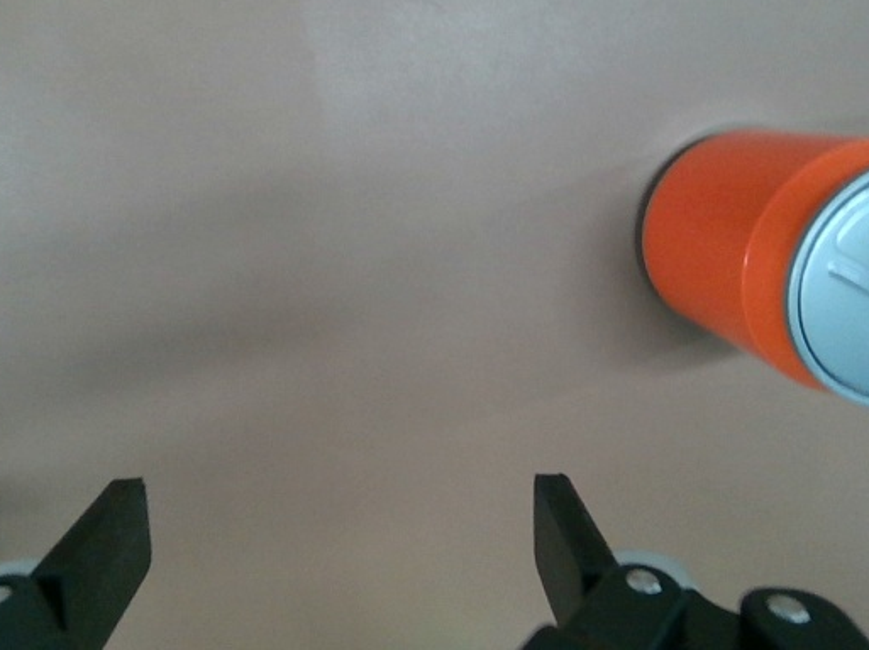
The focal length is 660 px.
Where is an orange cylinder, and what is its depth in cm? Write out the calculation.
Location: (732, 209)
Opposite edges: (723, 337), (800, 134)
Size in pixels = √((800 − 723)² + (337 − 134)²) = 217 px
Actual size ≈ 15.9 cm
Depth = focal length × actual size / size in pixels = 660 × 15.9 / 217 = 48.4 cm
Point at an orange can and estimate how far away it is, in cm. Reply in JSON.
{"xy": [781, 239], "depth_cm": 40.9}
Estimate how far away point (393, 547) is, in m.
0.66
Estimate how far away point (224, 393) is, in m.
0.62
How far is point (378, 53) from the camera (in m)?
0.56
